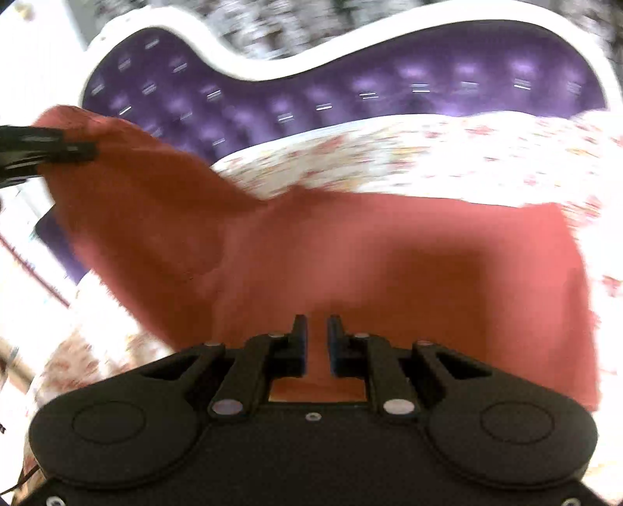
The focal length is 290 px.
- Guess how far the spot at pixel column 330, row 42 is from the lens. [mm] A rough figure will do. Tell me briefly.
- Close to 466 mm.
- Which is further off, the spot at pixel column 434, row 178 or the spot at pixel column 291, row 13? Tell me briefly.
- Looks like the spot at pixel column 291, row 13.
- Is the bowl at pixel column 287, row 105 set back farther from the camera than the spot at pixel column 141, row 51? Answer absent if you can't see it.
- absent
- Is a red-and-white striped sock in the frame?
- Nope
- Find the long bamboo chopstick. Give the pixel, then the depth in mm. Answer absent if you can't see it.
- absent
